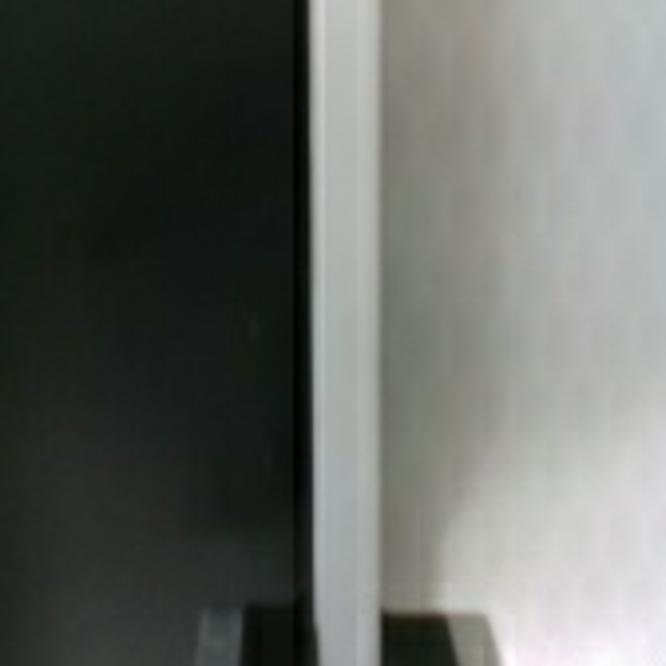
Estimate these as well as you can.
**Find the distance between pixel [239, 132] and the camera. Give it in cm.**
10.2 centimeters

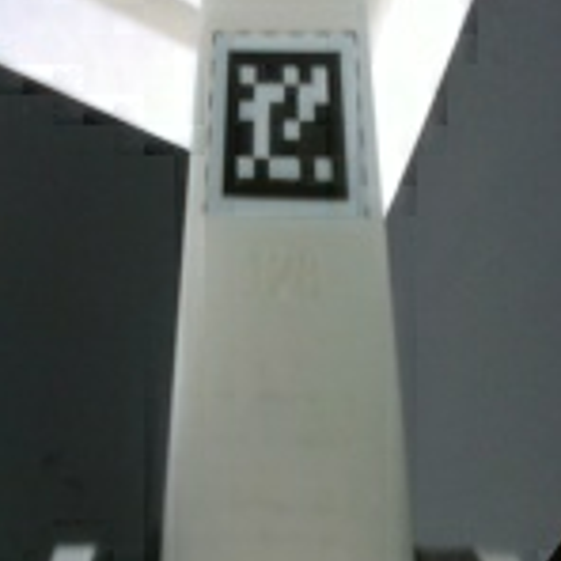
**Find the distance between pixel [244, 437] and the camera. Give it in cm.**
7.7 centimeters

